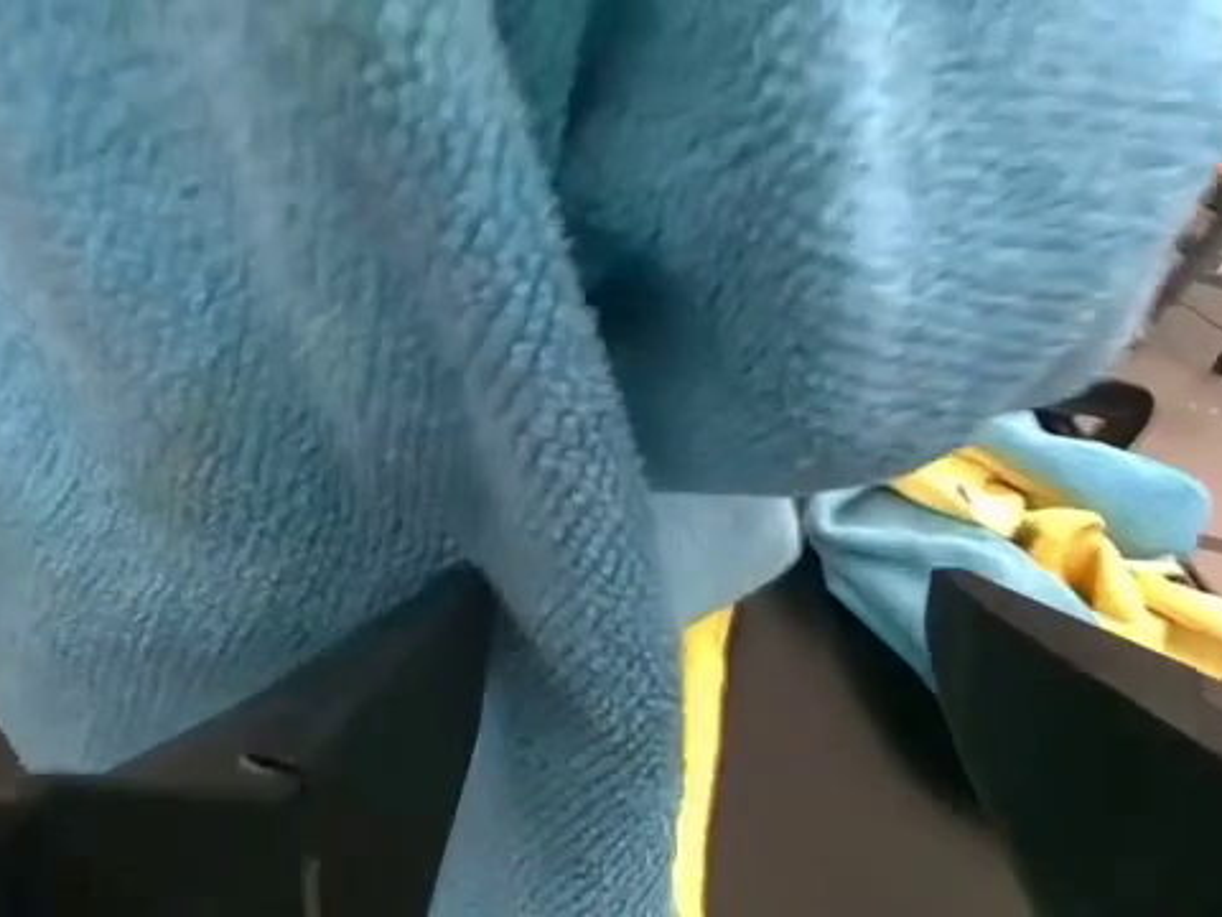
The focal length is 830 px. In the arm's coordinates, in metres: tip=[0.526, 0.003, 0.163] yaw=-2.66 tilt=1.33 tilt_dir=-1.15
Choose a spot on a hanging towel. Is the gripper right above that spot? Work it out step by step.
Hanging towel: at (576, 332)
Going straight down, the gripper lands at: (712, 603)
Offset right in the image ~ -0.027 m
Offset up in the image ~ -0.004 m
Image right, in the arm's axes = (cos(yaw), sin(yaw)) = (cos(-2.66), sin(-2.66)) = (-0.886, -0.463)
Image up, in the arm's axes = (-sin(yaw), cos(yaw)) = (0.463, -0.886)
Move = offset right * image right + offset up * image up = -0.027 * (-0.886, -0.463) + (-0.004) * (0.463, -0.886) = (0.022, 0.016) m
Goal = tip + move = (0.526, 0.003) + (0.022, 0.016) = (0.548, 0.019) m
Length of the move = sqrt(0.022**2 + 0.016**2) = 0.027 m
Lined up (within 0.02 m)? 0.027 >= 0.02, so no
